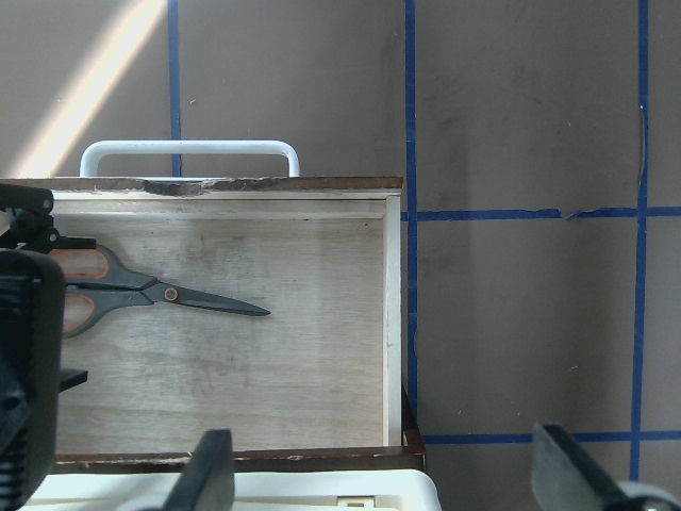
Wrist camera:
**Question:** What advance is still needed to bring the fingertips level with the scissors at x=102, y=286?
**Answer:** ~23.5 cm

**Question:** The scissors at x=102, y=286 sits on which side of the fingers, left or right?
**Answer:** left

